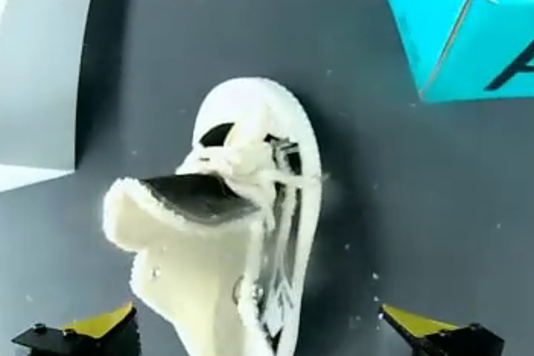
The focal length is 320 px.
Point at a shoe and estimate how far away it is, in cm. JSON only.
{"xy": [230, 225], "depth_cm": 15.6}
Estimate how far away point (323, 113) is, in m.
0.258
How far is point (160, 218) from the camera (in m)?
0.139
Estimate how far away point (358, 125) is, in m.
0.249
